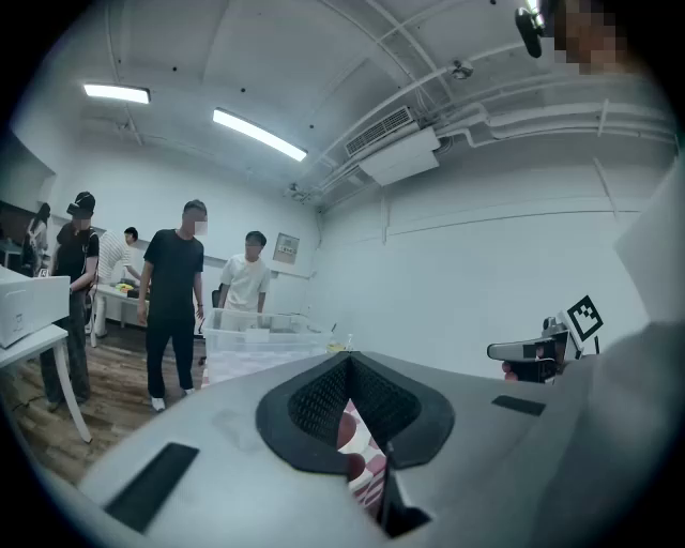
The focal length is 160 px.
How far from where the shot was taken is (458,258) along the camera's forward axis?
144.3cm

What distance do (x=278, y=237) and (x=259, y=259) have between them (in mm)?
1567

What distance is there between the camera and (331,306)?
275.6 centimetres

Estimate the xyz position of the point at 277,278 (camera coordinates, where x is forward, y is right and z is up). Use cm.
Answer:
(303.0, -133.7, -9.1)

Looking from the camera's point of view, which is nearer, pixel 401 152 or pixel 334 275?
pixel 401 152

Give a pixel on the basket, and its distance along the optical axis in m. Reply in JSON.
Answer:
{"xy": [263, 340], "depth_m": 0.609}

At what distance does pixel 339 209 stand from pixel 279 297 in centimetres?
213.2

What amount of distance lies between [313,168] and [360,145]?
1228 millimetres

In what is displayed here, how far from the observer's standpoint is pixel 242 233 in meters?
2.54

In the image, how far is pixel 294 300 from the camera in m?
3.25

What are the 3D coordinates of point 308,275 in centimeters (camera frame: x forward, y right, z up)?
(343.1, -80.3, -3.1)

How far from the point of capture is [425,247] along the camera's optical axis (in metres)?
1.74

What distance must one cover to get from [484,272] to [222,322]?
2082 millimetres

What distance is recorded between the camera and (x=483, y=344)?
112.1cm

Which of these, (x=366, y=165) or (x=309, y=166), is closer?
(x=366, y=165)

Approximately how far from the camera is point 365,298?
2.25 metres

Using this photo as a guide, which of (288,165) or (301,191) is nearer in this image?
(288,165)

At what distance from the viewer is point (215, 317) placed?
0.78 metres
